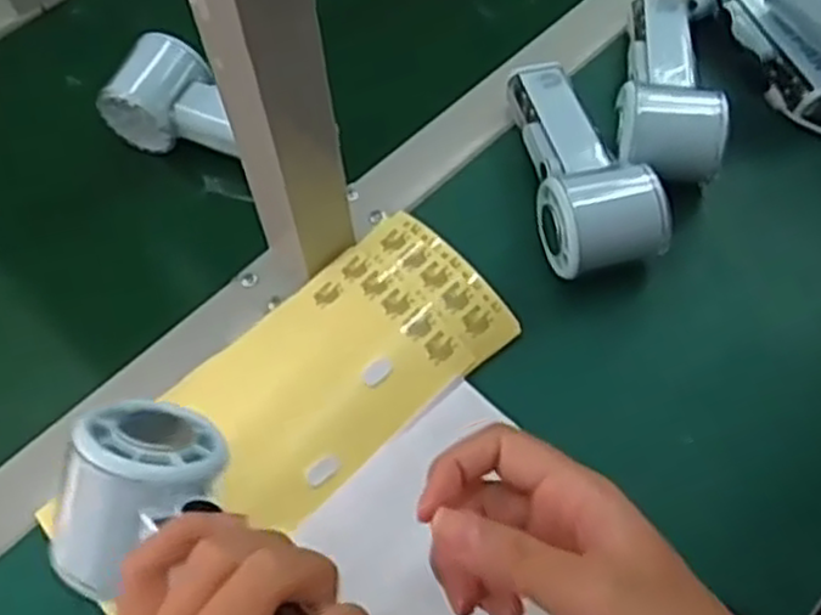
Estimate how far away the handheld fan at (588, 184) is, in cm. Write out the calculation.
Edges: (554, 63), (610, 268)
Actual span ~ 12.7 cm
Apparent span = sqrt((610 - 554)**2 + (268 - 63)**2) = 213 px
Focal length ~ 850 px
Depth = focal length * actual span / apparent span = 850 * 12.7 / 213 = 50.7 cm
